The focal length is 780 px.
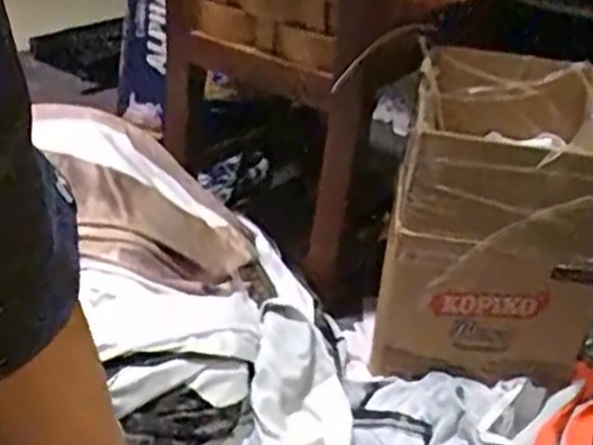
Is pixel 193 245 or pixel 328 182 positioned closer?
pixel 193 245

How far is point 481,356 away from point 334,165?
0.388 metres

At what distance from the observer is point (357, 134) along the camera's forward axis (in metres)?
1.165

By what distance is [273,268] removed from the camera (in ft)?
3.718

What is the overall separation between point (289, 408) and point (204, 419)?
102 millimetres

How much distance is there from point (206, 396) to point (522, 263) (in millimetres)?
425

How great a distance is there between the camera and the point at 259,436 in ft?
2.784

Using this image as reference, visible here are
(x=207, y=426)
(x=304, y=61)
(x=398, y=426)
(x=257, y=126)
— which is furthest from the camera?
(x=257, y=126)

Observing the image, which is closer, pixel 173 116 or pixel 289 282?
pixel 289 282

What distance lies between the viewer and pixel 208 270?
99.7cm

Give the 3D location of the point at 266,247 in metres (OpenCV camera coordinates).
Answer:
(-0.044, 0.038, 1.173)

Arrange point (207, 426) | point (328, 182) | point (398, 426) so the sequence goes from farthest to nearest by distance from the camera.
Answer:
point (328, 182) > point (398, 426) > point (207, 426)

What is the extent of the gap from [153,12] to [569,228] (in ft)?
2.624

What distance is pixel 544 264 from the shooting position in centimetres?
96.8

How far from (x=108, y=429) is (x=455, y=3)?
115.4 cm

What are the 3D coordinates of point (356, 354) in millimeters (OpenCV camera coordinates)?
(85, 186, 1100)

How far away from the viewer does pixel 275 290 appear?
1072 millimetres

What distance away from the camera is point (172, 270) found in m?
0.951

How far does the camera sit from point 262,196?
56.02 inches

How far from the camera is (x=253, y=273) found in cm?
107.4

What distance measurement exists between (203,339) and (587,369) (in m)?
0.538

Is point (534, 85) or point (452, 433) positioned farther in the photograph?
point (534, 85)

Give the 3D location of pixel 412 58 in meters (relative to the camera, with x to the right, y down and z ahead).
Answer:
(0.161, -0.226, 1.075)
